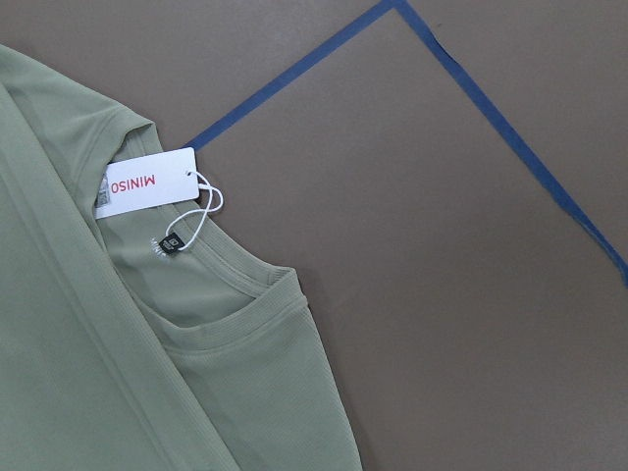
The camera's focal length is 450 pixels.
Operator: Give me the depth of pixel column 160, row 274.
Robot: From where the picture was taken, pixel column 160, row 274 is about 33.4 cm away.
Operator: Is pixel column 251, row 134 more than 20 cm from where the picture was taken?
Robot: yep
Operator: Give the depth of pixel column 95, row 161 relative to the camera.
Robot: The camera is separated from pixel column 95, row 161 by 34.8 cm.
Operator: Work out how far pixel column 531, row 92 is from pixel column 160, row 274.
Robot: As the crow flies, pixel column 531, row 92 to pixel column 160, row 274 is 29.4 cm.
Operator: At what distance from the camera does pixel column 64, row 378 appear?
Robot: From where the picture was taken, pixel column 64, row 378 is about 33.4 cm away.
